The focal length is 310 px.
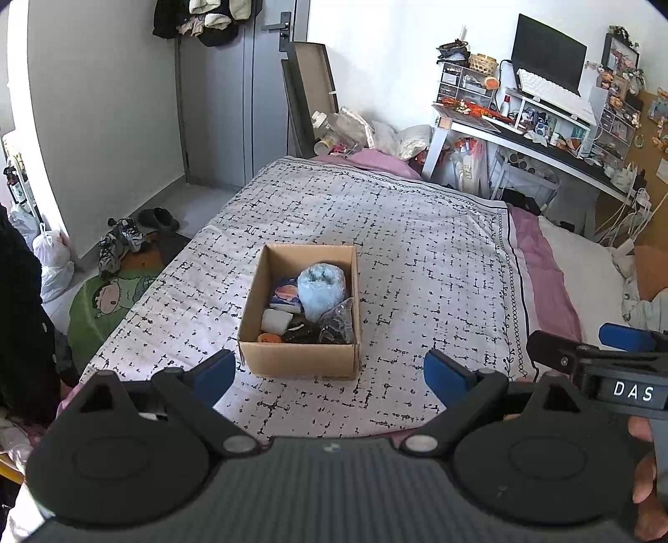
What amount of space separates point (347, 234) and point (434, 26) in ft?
3.371

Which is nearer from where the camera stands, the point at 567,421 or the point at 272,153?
the point at 567,421

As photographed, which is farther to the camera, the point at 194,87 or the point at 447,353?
the point at 194,87

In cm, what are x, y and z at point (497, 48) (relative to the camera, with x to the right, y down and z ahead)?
(68.1, -93.9, 86.3)

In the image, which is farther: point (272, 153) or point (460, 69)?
point (272, 153)

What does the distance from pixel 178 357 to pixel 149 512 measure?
1.492 feet

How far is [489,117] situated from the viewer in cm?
92.8

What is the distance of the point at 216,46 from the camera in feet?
3.713

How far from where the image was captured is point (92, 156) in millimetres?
1013

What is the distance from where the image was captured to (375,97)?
1.199m

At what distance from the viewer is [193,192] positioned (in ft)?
5.524

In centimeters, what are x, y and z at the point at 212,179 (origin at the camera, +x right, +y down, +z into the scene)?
(-71.5, -60.2, 171.7)

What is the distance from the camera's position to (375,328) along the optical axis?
19.55 inches

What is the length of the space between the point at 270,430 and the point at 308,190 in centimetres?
63.1

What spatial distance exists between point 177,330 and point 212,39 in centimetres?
137.7

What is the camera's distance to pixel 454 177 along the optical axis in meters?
1.202

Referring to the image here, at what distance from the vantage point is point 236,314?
20.14 inches

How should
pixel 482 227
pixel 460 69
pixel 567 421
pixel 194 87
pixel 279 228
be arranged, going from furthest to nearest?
pixel 194 87, pixel 460 69, pixel 482 227, pixel 279 228, pixel 567 421

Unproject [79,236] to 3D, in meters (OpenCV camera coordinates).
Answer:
(-1.156, -0.197, 1.075)

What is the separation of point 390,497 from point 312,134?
1.168m

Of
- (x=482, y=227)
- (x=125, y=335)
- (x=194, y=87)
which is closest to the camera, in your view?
(x=125, y=335)

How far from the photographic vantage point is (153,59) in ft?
3.570

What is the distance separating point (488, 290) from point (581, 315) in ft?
0.929
